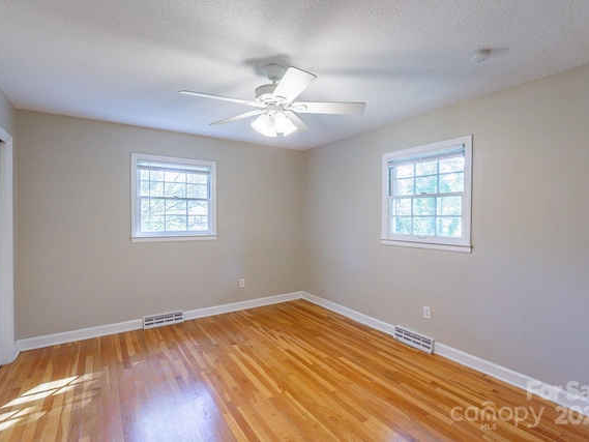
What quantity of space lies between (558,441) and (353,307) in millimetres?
2353

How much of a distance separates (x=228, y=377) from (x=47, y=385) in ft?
4.66

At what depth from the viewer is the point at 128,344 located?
127 inches

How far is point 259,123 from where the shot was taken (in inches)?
90.8

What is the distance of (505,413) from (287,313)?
8.77 feet

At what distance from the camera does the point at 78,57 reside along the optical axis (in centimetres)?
206

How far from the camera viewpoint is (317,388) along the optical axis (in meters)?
2.36

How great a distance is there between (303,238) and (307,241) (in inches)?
4.8

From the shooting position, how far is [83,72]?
7.45 ft

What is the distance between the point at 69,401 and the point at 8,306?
1255 millimetres

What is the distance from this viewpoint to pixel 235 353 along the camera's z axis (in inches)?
117

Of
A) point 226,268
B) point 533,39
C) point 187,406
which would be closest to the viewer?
point 533,39

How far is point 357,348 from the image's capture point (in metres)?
3.07

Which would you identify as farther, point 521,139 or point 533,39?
point 521,139

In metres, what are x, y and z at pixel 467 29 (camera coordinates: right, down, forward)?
(0.99, -1.10, 1.67)

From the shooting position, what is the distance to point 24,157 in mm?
3077

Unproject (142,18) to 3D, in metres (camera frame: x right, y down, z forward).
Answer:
(-0.82, -1.10, 1.64)

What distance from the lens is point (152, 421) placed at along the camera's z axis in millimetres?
1995

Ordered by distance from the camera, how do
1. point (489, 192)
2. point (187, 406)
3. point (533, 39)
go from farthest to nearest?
1. point (489, 192)
2. point (187, 406)
3. point (533, 39)

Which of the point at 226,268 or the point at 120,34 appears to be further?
the point at 226,268

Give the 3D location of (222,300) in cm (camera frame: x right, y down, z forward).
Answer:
(-101, 112, 421)

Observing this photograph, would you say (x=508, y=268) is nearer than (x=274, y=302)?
Yes

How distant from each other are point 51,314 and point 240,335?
199 centimetres
